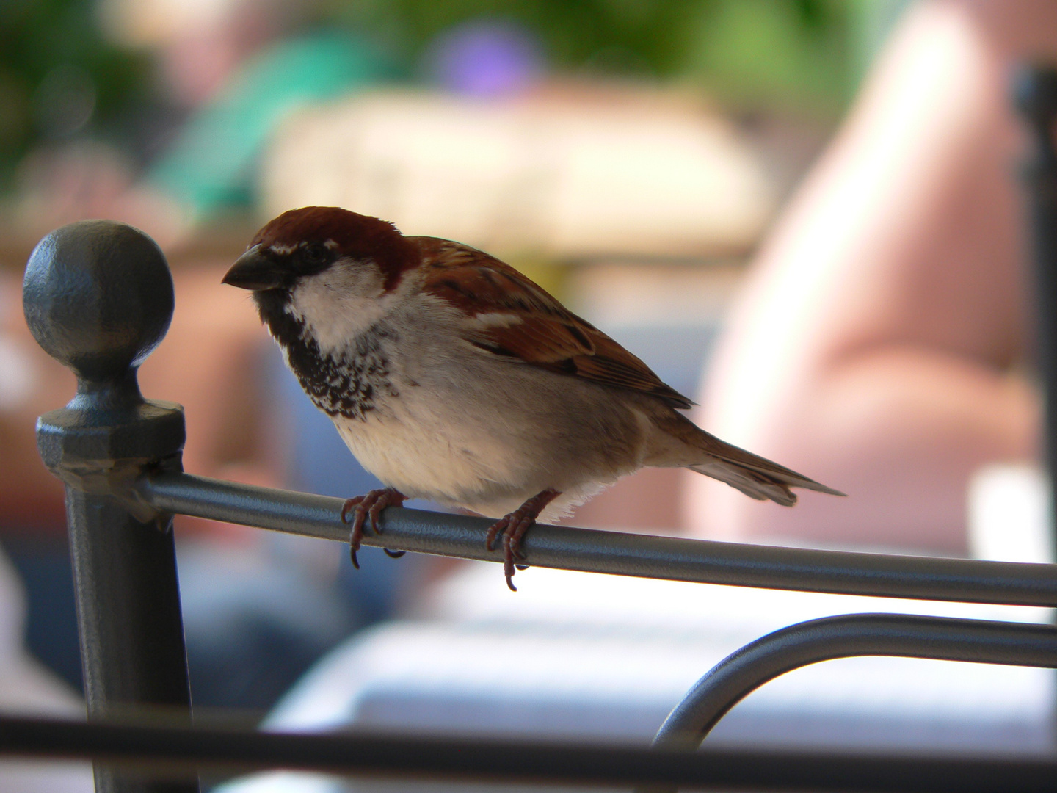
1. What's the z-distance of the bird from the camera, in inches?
14.7
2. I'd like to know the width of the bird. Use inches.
3.0
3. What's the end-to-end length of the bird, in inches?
5.8
